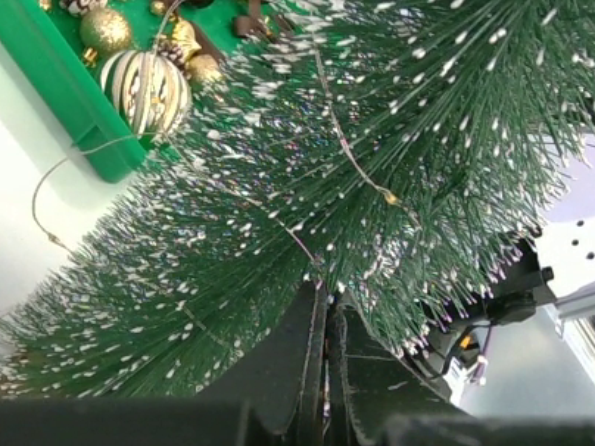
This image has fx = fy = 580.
Operator: Please tell me the depth of pixel (519,259) as seen from the camera. (in inches)
Robot: The estimated depth of pixel (519,259) from the camera is 22.4 inches.
Operator: Which one's further back, pixel (13,287) or pixel (361,127)?
Robot: In this photo, of pixel (13,287) and pixel (361,127), the more distant one is pixel (13,287).
Operator: Could you estimate how far pixel (34,112) is from the camera, in inches?
Robot: Pixel (34,112) sits 16.2 inches from the camera.
Operator: What is the direct line distance between pixel (461,81) and pixel (355,71), in inches?
Robot: Straight-line distance, pixel (461,81) to pixel (355,71): 1.2 inches.
Operator: Let me know the depth of pixel (389,13). (in inches)
Robot: The depth of pixel (389,13) is 6.1 inches.
Operator: How far off is pixel (389,13) from pixel (361,127), in inches?
Robot: The vector from pixel (361,127) to pixel (389,13) has a length of 1.2 inches.
Operator: How far is pixel (461,81) from me, looking through this camera, in inches?
Robot: Measured from the camera, pixel (461,81) is 6.0 inches away.
Operator: how far away is pixel (355,71) from the camera in this shot
(in inches)
Robot: Measured from the camera, pixel (355,71) is 6.3 inches away.
